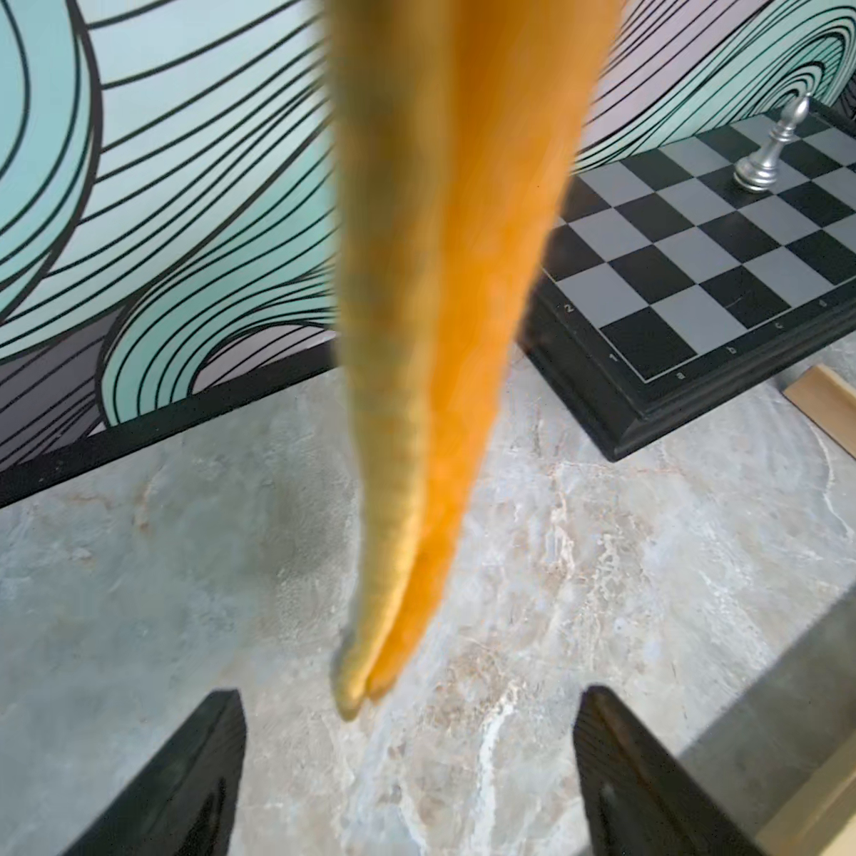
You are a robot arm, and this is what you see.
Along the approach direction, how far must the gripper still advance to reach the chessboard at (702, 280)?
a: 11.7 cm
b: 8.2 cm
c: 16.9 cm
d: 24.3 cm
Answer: d
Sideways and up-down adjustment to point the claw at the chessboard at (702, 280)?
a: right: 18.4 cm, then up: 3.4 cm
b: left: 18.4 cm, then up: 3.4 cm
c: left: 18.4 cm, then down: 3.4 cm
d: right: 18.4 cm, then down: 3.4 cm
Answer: a
